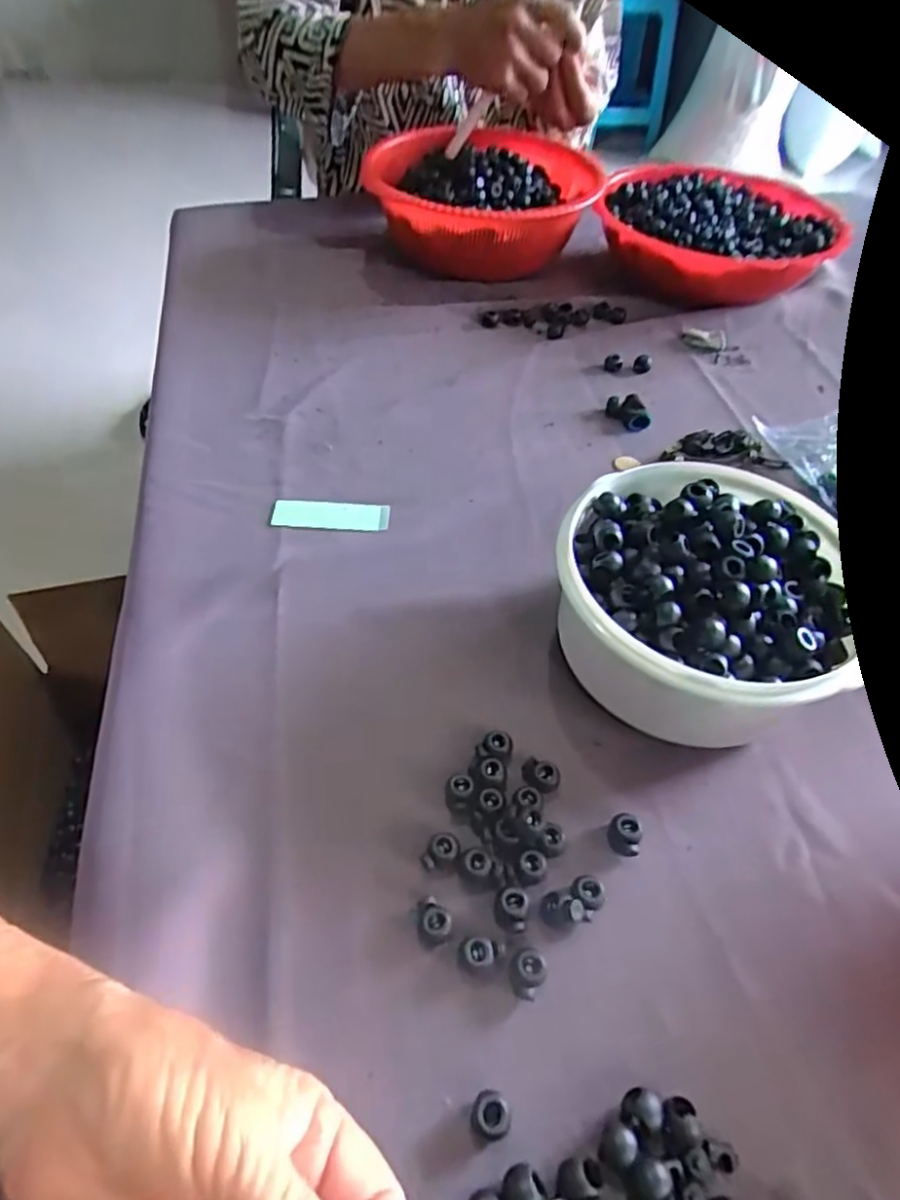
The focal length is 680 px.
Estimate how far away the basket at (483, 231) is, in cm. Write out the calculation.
Edge pixels: (360, 174), (607, 181)
Actual size ≈ 25.8 cm
Size in pixels = √((607 − 360)² + (181 − 174)²) = 247 px
Distance from the camera = focal length × actual size ÷ size in pixels = 680 × 25.8 ÷ 247 = 71.0 cm
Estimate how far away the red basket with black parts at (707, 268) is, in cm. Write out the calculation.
Edge pixels: (595, 203), (845, 251)
Actual size ≈ 26.0 cm
Size in pixels = √((845 − 595)² + (251 − 203)²) = 255 px
Distance from the camera = focal length × actual size ÷ size in pixels = 680 × 26.0 ÷ 255 = 69.3 cm
